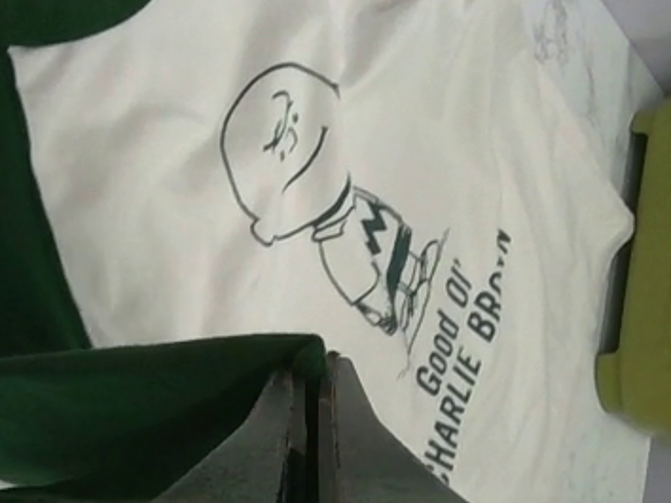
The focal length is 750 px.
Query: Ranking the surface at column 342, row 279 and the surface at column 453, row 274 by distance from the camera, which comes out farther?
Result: surface at column 453, row 274
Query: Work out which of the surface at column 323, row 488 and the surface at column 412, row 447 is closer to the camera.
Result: surface at column 323, row 488
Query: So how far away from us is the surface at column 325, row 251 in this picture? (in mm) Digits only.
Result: 440
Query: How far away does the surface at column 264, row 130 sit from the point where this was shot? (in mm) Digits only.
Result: 408
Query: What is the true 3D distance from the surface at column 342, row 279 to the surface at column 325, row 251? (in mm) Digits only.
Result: 23
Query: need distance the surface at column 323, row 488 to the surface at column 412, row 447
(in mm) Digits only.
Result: 431
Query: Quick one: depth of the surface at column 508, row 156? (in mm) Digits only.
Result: 596
